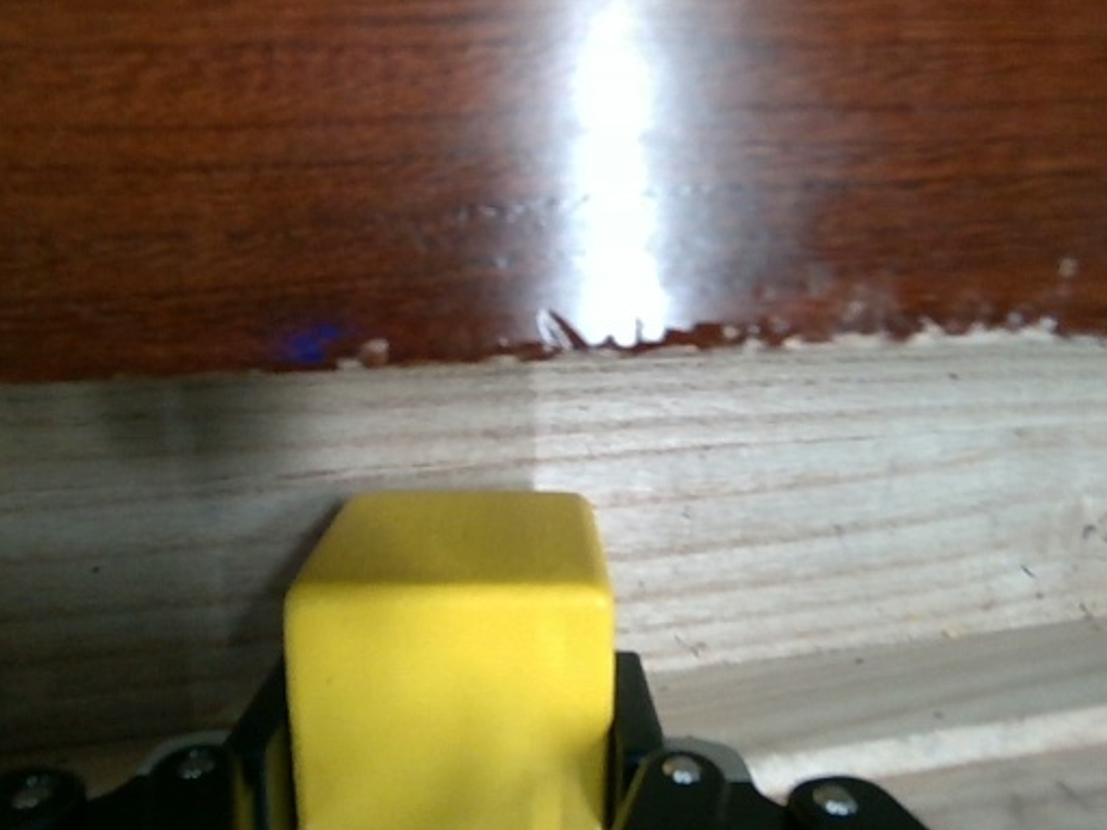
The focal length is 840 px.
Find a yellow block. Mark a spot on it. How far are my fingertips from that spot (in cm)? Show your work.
Where the fingertips would meet: pixel (467, 697), depth ≈ 16.4 cm
Yellow block: pixel (446, 614), depth ≈ 13.0 cm
Ahead = object depth - fingertip depth = 13.0 - 16.4 = -3.4 cm
Right of the fingertips ≈ -0.1 cm
Down from the fingertips ≈ -2.5 cm
Total distance = √(ahead² + right² + down²) = √((-3.4)² + (-0.1)² + (-2.5)²) = 4.2 cm
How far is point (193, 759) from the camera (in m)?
0.117
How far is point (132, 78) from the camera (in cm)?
9.5
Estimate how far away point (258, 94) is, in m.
0.097
